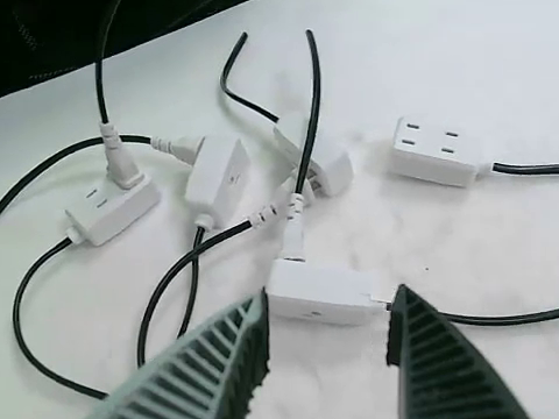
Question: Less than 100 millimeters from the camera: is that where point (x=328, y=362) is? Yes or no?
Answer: no

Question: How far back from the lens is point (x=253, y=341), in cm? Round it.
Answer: approximately 11 centimeters

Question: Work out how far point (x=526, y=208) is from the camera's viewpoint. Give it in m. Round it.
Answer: approximately 0.27 meters

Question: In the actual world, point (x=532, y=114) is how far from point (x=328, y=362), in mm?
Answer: approximately 190 millimeters

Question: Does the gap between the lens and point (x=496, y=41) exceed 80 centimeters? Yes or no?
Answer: no

